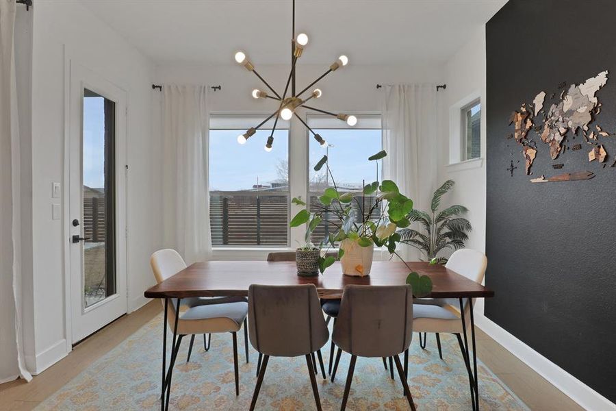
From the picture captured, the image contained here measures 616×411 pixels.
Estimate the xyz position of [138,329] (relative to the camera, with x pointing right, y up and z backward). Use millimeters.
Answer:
(-1561, -1139, -2975)

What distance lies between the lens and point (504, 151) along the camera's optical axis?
2.71 metres

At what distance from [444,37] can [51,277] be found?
4.07 m

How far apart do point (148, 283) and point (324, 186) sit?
239cm

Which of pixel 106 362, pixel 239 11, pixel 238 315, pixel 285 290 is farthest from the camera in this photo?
pixel 239 11

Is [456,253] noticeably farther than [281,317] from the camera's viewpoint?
Yes

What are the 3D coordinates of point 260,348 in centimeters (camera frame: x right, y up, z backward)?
(-24, -72, -163)

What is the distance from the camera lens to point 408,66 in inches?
155

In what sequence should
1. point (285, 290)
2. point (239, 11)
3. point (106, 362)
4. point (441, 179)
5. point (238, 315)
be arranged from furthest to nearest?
1. point (441, 179)
2. point (239, 11)
3. point (106, 362)
4. point (238, 315)
5. point (285, 290)

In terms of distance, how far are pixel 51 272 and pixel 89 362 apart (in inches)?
28.0

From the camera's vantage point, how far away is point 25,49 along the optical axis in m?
2.17

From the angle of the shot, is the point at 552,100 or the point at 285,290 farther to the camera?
the point at 552,100

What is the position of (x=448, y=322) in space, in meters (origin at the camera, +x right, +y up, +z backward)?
(0.84, -0.70, -1.92)

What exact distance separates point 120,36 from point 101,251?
2.15 m

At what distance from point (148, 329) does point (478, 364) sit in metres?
2.78

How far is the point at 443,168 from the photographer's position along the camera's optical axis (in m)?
3.86

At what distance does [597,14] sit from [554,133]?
0.69 meters

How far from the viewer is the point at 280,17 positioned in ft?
9.58

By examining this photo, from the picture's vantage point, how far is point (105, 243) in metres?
3.09

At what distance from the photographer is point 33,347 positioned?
218cm

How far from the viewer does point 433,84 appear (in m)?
3.93

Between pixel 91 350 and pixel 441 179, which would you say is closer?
pixel 91 350

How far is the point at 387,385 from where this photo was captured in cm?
208
